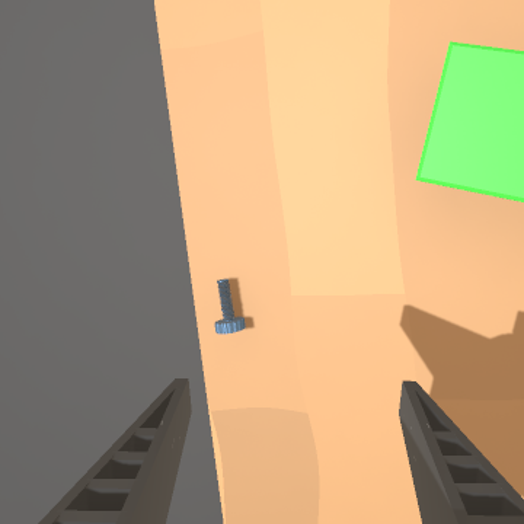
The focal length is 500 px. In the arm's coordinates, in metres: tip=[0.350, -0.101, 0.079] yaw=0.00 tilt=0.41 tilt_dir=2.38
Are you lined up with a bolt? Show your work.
Bolt: pixel (229, 312)
Going straight down, the gripper lands at: (374, 293)
Gap right in the picture ≈ -0.066 m
Gap up in the picture ≈ -0.012 m
Picture right, in the arm's axes = (cos(yaw), sin(yaw)) = (cos(0.00), sin(0.00)) = (1.000, 0.000)
Picture up, in the arm's axes = (-sin(yaw), cos(yaw)) = (0.000, 1.000)
Move = gap right * picture right + gap up * picture up = -0.066 * (1.000, 0.000) + (-0.012) * (0.000, 1.000) = (-0.066, -0.012) m
New position = tip + move = (0.350, -0.101) + (-0.066, -0.012) = (0.284, -0.113) m
Distance to move = sqrt((-0.066)^2 + (-0.012)^2) = 0.067 m
Lined up (within 0.02 m)? 0.067 >= 0.02, so no
